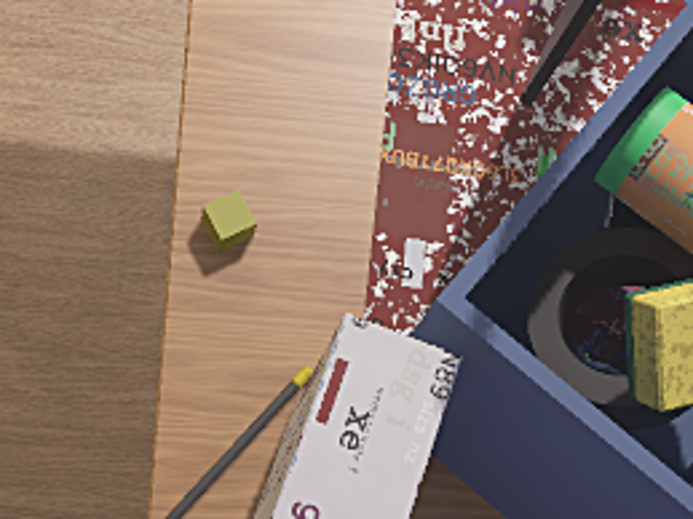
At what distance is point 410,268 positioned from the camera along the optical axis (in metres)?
0.91

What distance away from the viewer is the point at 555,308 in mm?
813

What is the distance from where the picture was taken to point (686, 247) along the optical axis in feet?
2.59

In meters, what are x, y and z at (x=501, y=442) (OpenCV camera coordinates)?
(0.087, 0.102, 0.769)

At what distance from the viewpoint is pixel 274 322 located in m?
0.89

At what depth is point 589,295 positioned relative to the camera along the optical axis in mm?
860

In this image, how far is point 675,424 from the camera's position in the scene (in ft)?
2.97

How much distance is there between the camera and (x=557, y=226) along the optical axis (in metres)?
0.94

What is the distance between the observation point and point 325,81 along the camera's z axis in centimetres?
94.8

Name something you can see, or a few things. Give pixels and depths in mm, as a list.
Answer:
- pen [234,450]: 852 mm
